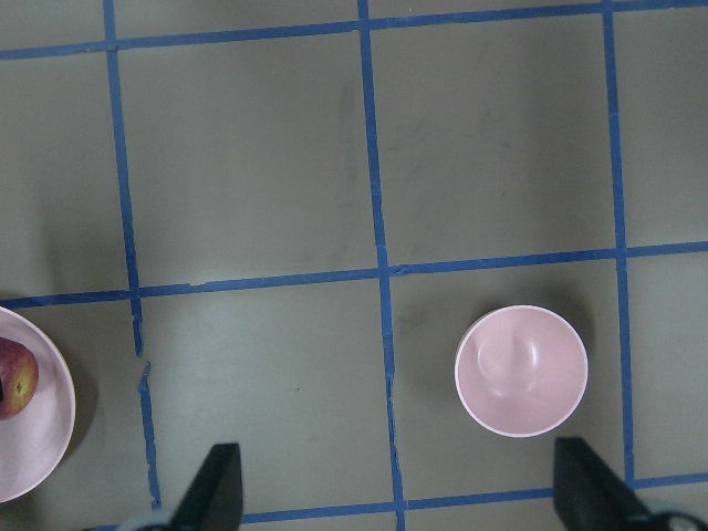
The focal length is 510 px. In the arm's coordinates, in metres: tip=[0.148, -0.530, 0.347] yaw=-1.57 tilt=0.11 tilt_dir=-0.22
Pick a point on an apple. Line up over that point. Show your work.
Apple: pixel (18, 364)
Where the gripper would land: (363, 326)
Offset right in the picture ≈ -0.309 m
Offset up in the picture ≈ -0.023 m
Picture right, in the arm's axes = (cos(yaw), sin(yaw)) = (cos(-1.57), sin(-1.57)) = (0.001, -1.000)
Picture up, in the arm's axes = (-sin(yaw), cos(yaw)) = (1.000, 0.001)
Move = offset right * picture right + offset up * picture up = -0.309 * (0.001, -1.000) + (-0.023) * (1.000, 0.001) = (-0.023, 0.309) m
Goal = tip + move = (0.148, -0.530) + (-0.023, 0.309) = (0.125, -0.221) m
Length of the move = sqrt((-0.023)^2 + 0.309^2) = 0.310 m
Lined up before moving (within 0.02 m)? 0.310 >= 0.02, so no
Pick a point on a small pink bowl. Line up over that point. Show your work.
Small pink bowl: pixel (522, 358)
Where the gripper would land: (363, 326)
Offset right in the picture ≈ 0.158 m
Offset up in the picture ≈ -0.035 m
Picture right, in the arm's axes = (cos(yaw), sin(yaw)) = (cos(-1.57), sin(-1.57)) = (0.001, -1.000)
Picture up, in the arm's axes = (-sin(yaw), cos(yaw)) = (1.000, 0.001)
Move = offset right * picture right + offset up * picture up = 0.158 * (0.001, -1.000) + (-0.035) * (1.000, 0.001) = (-0.035, -0.158) m
Goal = tip + move = (0.148, -0.530) + (-0.035, -0.158) = (0.113, -0.688) m
Length of the move = sqrt((-0.035)^2 + (-0.158)^2) = 0.162 m
Lined up before moving (within 0.02 m)? 0.162 >= 0.02, so no
